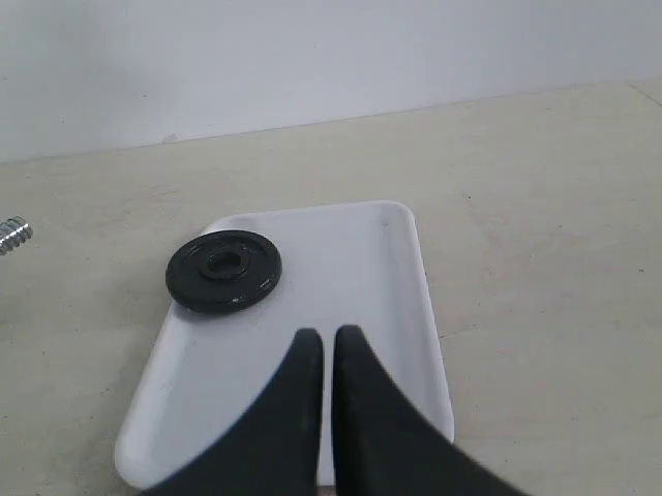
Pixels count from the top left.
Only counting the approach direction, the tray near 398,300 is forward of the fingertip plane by 0.235 m.
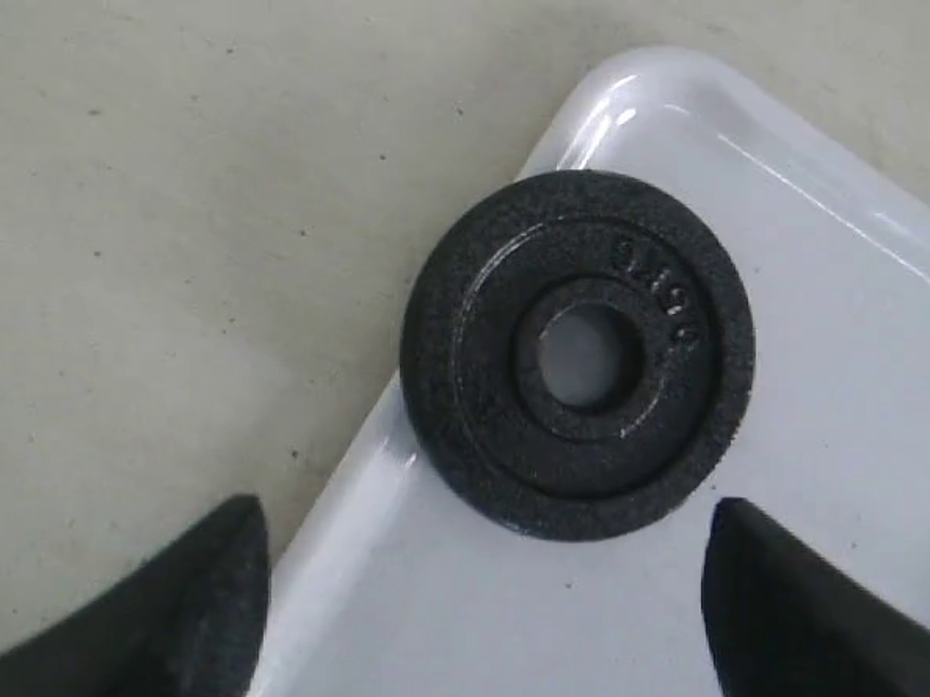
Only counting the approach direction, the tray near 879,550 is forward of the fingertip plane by 0.084 m.
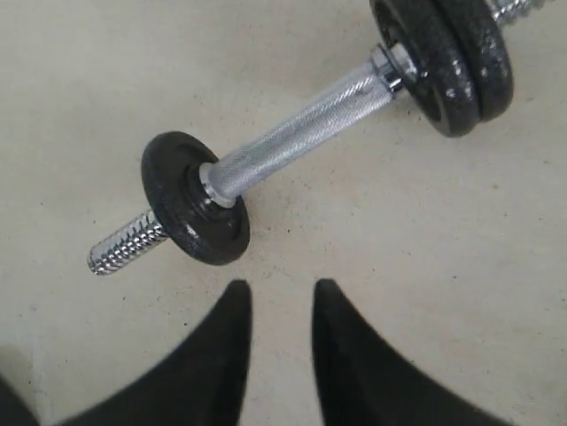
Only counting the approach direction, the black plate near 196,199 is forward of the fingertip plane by 0.130 m.
